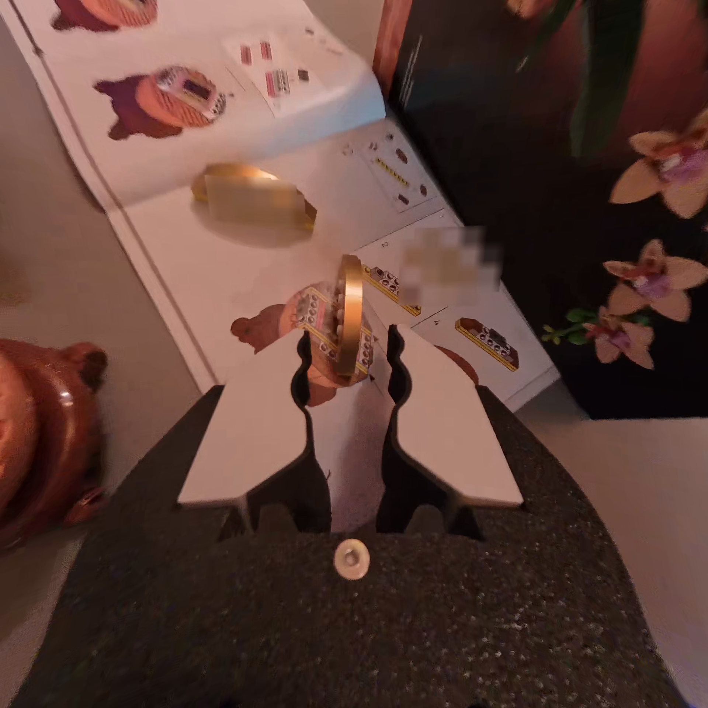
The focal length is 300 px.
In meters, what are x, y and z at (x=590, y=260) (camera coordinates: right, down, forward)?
(0.104, -0.041, 0.131)

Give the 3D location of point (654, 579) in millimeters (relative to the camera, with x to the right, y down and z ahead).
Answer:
(155, 116, 153)

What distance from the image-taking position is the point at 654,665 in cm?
4.2

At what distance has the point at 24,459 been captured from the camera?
3.36 inches

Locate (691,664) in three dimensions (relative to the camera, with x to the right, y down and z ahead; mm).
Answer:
(166, 153, 146)

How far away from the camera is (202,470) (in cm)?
6.7

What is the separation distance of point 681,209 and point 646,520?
0.521 ft

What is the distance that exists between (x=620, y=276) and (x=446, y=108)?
0.125 metres

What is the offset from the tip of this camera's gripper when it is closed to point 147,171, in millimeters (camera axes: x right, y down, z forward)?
(-106, -85, 12)

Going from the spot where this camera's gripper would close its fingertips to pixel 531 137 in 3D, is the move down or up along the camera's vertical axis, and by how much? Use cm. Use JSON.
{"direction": "up", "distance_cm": 8.5}

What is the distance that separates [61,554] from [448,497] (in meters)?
0.154

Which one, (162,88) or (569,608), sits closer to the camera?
(569,608)

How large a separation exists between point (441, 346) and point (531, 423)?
6.5 centimetres

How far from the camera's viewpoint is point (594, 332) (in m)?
0.143

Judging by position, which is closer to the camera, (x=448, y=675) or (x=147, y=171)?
(x=448, y=675)

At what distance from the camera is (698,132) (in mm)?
89

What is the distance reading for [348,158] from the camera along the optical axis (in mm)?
185

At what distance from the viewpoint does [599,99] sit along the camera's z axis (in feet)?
0.346

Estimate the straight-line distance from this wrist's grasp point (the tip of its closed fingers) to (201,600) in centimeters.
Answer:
11.1

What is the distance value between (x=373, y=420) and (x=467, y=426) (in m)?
0.076

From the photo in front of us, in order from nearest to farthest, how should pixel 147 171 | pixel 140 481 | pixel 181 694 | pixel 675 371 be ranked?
pixel 181 694 < pixel 140 481 < pixel 675 371 < pixel 147 171

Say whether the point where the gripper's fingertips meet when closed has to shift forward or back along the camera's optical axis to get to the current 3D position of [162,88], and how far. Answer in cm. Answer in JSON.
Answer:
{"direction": "forward", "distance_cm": 2.6}

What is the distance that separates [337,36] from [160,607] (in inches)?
12.07

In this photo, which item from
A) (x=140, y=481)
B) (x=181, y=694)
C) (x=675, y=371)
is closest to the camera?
(x=181, y=694)

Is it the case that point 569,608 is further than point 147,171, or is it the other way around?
point 147,171

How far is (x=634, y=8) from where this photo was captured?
0.090 m

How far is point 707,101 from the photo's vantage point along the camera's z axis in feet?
0.279
